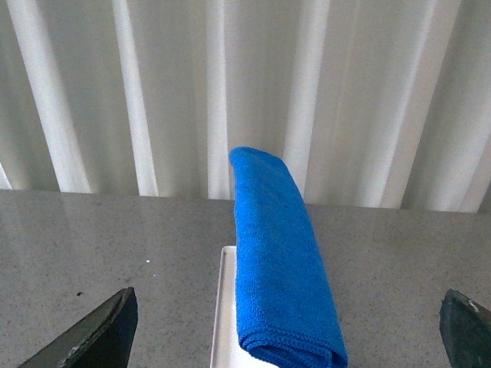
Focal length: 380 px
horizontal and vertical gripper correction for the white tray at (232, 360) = Left: 2.9 cm, down: 26.5 cm.
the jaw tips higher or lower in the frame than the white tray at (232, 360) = Higher.
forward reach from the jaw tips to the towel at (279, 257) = 22.7 cm.
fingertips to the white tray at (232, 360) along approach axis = 20.6 cm.
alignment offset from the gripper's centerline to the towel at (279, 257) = Right: 2.0 cm, down: 14.1 cm.
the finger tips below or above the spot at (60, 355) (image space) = Above.
